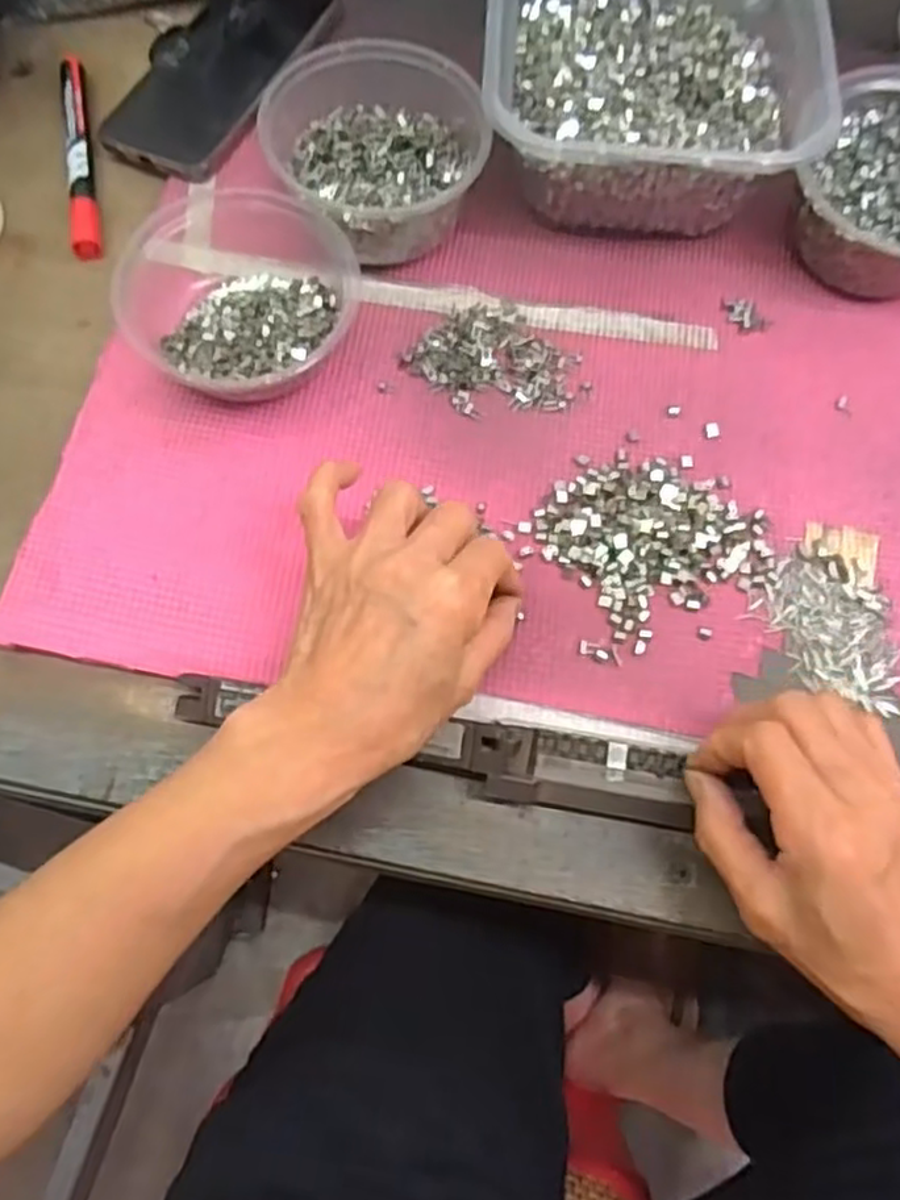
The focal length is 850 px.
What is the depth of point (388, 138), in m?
0.418
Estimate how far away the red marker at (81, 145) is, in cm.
48.8
